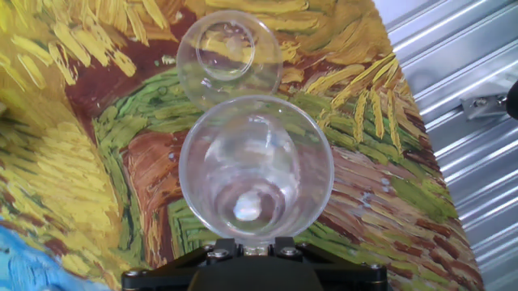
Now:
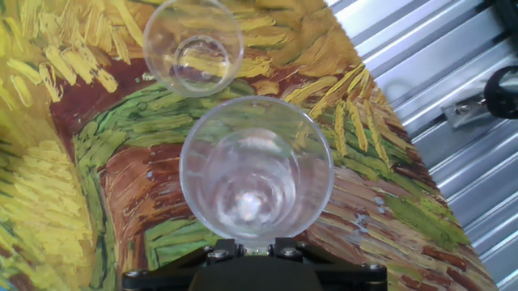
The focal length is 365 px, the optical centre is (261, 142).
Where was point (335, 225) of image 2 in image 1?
[342, 201]
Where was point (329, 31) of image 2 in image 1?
[364, 16]
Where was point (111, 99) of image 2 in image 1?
[130, 83]
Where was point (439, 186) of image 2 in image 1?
[442, 169]
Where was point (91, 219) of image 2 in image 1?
[116, 194]
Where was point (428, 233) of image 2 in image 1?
[424, 208]
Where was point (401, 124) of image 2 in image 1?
[419, 114]
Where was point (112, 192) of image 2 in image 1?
[136, 171]
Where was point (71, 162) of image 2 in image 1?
[93, 144]
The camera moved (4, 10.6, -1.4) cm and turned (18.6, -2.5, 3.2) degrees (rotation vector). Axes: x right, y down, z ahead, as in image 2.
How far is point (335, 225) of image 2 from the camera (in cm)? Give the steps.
In image 1: (342, 201)
Lens distortion: small
Corrected for the turn = (342, 201) rotated by (-18.6, 2.5, -3.2) degrees = (377, 330)
Shift in y = 330 − 225 = 105 px
Pixels from centre = 330 − 142 = 188 px
Depth = (focal length × move down − pixels from centre × move ahead) ÷ shift = (365 × 10.6 − 188 × (-1.4)) ÷ 105 = (3869 − (-263.2)) ÷ 105 = 4132.2 ÷ 105 = 39.4 cm
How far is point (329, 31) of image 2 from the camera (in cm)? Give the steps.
In image 1: (364, 16)
Lens distortion: small
Corrected for the turn = (364, 16) rotated by (-18.6, 2.5, -3.2) degrees = (371, 133)
Shift in y = 133 − 31 = 102 px
Pixels from centre = 133 − 142 = -9 px
Depth = (focal length × move down − pixels from centre × move ahead) ÷ shift = (365 × 10.6 − (-9) × (-1.4)) ÷ 102 = (3869 − 12.6) ÷ 102 = 3856.4 ÷ 102 = 37.8 cm
